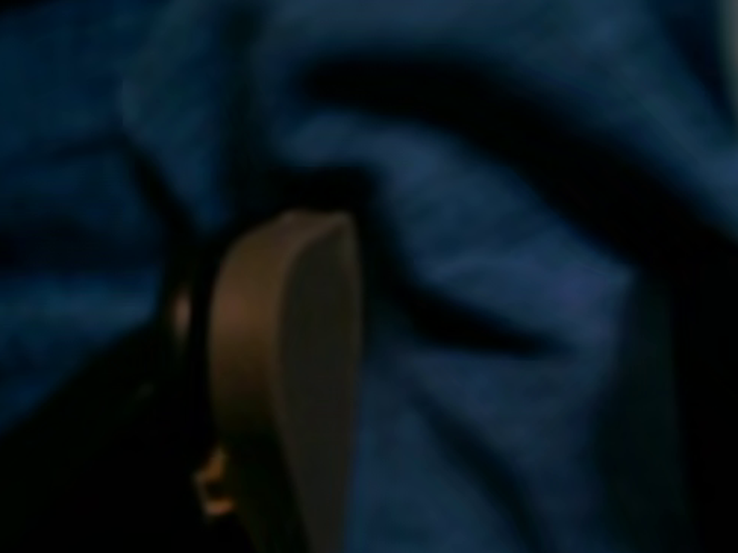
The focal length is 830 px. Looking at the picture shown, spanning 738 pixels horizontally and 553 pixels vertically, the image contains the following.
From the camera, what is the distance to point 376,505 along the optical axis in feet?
0.359

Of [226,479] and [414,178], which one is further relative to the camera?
[414,178]

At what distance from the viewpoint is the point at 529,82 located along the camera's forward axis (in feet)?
0.372

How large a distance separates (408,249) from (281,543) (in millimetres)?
43

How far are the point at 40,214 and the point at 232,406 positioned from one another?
0.174ft

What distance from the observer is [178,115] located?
123mm

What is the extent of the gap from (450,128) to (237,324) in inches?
1.89

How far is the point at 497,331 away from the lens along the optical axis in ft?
0.365

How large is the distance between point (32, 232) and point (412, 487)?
6.2cm

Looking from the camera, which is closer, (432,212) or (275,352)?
(275,352)

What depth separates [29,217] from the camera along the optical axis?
0.123 metres

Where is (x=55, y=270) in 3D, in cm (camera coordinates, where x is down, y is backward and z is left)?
(0.0, -12.1, 4.1)

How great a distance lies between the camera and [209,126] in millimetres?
122

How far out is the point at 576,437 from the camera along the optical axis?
107mm

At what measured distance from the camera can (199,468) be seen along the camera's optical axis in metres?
0.085

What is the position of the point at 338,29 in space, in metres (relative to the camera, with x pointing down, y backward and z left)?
(-0.034, -0.121, 0.003)

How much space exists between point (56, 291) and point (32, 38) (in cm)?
3.8

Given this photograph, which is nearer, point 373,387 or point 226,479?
point 226,479

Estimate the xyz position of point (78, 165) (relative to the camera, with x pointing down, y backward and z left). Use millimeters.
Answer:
(-15, -123, 39)

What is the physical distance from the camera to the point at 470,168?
11.7 centimetres
